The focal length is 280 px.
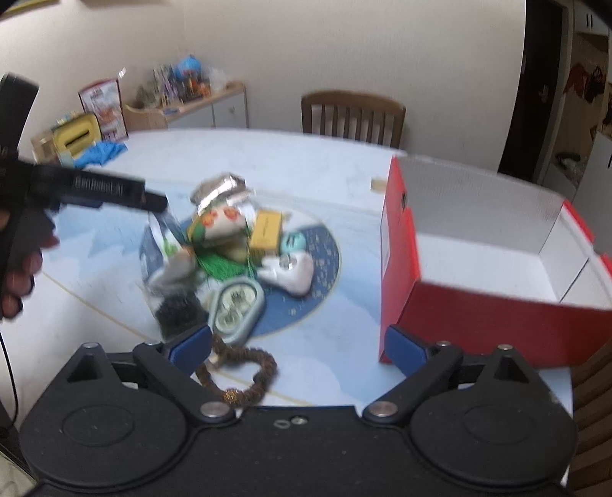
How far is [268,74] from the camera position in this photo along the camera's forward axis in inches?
45.59

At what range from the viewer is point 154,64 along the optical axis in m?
0.949

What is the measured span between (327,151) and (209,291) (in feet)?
1.395

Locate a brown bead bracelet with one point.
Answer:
(237, 375)

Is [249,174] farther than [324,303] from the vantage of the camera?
Yes

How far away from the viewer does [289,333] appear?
0.266 m

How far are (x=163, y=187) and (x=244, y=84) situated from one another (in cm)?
104.2

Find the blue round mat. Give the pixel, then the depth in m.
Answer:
(325, 244), 0.362 m

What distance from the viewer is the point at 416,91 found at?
101.6 cm

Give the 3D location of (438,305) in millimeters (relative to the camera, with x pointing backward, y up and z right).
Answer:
(-172, -29, 92)

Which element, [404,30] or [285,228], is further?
[404,30]

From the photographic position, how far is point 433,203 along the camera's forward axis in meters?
0.341

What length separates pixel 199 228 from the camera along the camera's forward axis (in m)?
0.303

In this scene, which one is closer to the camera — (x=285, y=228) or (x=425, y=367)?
(x=425, y=367)

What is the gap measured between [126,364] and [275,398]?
168 mm

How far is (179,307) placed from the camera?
0.836 feet

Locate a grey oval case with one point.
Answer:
[237,305]

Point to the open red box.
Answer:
[478,268]

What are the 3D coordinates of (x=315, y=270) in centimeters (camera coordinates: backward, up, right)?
(-32.7, -1.1, 1.8)

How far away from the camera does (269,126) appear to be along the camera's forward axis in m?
1.348

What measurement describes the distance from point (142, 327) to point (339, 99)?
1.174 metres
